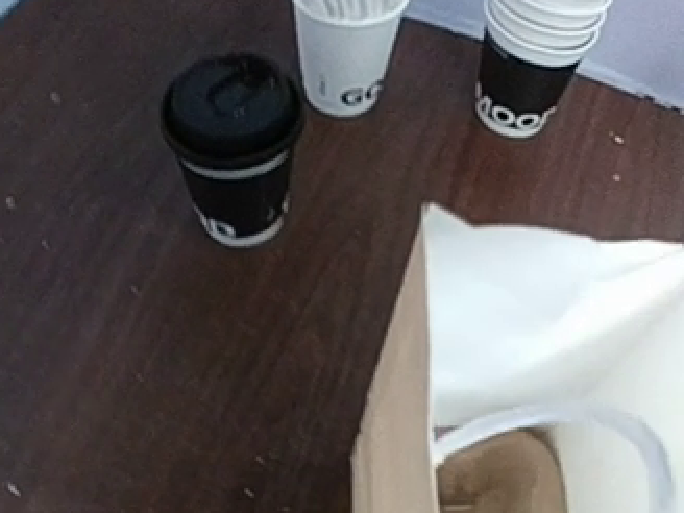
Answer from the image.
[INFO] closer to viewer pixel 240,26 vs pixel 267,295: Pixel 267,295
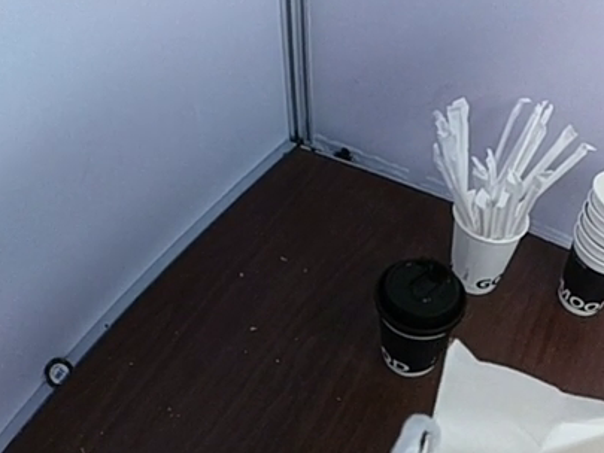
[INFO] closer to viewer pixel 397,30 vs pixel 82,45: Pixel 82,45
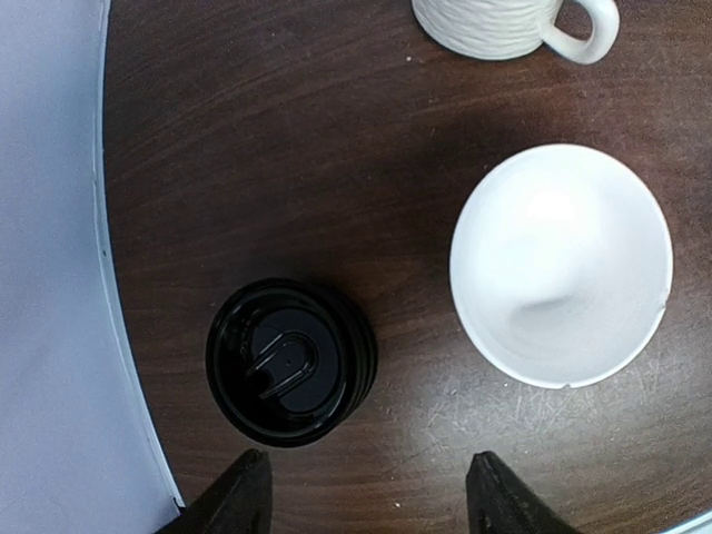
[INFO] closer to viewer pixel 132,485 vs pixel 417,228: Pixel 417,228
